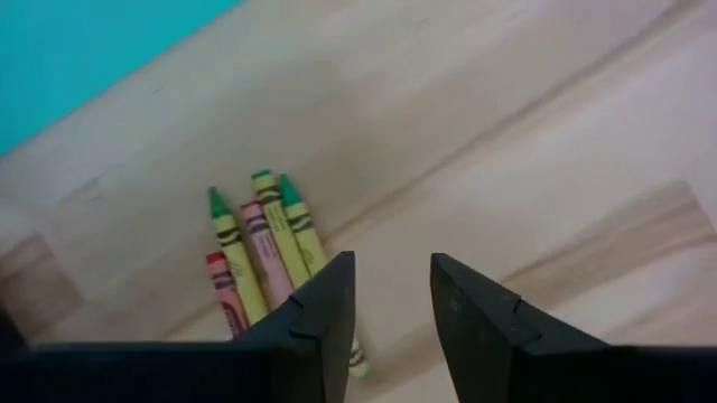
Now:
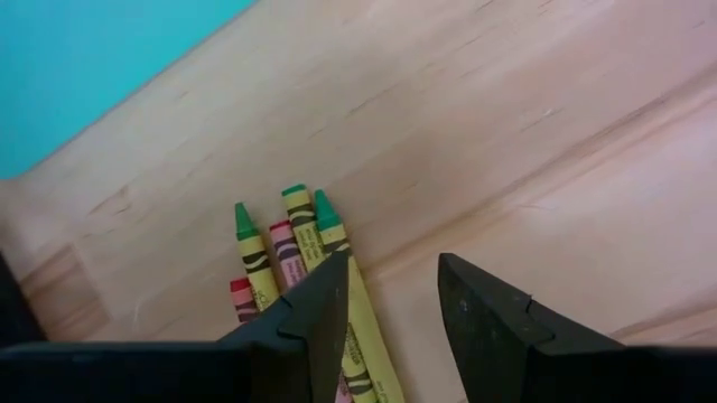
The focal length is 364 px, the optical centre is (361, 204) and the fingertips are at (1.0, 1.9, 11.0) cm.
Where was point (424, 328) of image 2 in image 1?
[370, 285]
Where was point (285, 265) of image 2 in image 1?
[256, 238]
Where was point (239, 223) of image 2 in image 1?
[212, 204]
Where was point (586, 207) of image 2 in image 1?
[488, 183]
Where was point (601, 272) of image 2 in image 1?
[500, 231]
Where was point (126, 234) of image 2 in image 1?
[99, 220]
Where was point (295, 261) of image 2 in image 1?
[265, 233]
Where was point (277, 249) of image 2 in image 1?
[248, 224]
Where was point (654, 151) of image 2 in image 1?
[535, 139]
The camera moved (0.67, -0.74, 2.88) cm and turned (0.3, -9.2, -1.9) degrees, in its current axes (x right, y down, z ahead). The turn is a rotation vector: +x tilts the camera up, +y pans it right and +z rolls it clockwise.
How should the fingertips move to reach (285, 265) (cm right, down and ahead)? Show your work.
Same point in image 1: (256, 238)
Lens distortion: small
With the camera's turn undone = (256, 238) rotated by (-0.3, 9.2, 1.9) degrees = (316, 236)
Parallax in x = 316 - 285 = 31 px
Pixels from centre = 316 - 361 = -45 px
Depth = (focal length × move right - pixels from centre × move ahead) / parallax = (364 × 0.67 - (-45) × 2.88) / 31 = (243.88 - (-129.6)) / 31 = 373.48 / 31 = 12.0 cm
Right of the camera = (x - centre x) × depth / focal length = (285 - 361) × 12.0 / 364 = -2.5 cm
Down from the camera = (y - centre y) × depth / focal length = (265 - 204) × 12.0 / 364 = 2.0 cm
From the fingertips = (right, down, depth) - fingertips = (-2.5, 2.0, 12.0) - (1.0, 1.9, 11.0) = (-3.5, 0.1, 1.0) cm
Between the fingers? maybe
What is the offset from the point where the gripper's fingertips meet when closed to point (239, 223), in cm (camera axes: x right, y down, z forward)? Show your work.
Same point in image 1: (212, 204)
Lens distortion: small
With the camera's turn undone = (212, 204) rotated by (-0.3, 9.2, 1.9) degrees = (277, 202)
Parallax in x = 277 - 239 = 38 px
Pixels from centre = 277 - 361 = -84 px
Depth = (focal length × move right - pixels from centre × move ahead) / parallax = (364 × 0.67 - (-84) × 2.88) / 38 = (243.88 - (-241.92)) / 38 = 485.8 / 38 = 12.8 cm
Right of the camera = (x - centre x) × depth / focal length = (239 - 361) × 12.8 / 364 = -4.3 cm
Down from the camera = (y - centre y) × depth / focal length = (223 - 204) × 12.8 / 364 = 0.7 cm
From the fingertips = (right, down, depth) - fingertips = (-4.3, 0.7, 12.8) - (1.0, 1.9, 11.0) = (-5.3, -1.2, 1.8) cm
Between the fingers? no
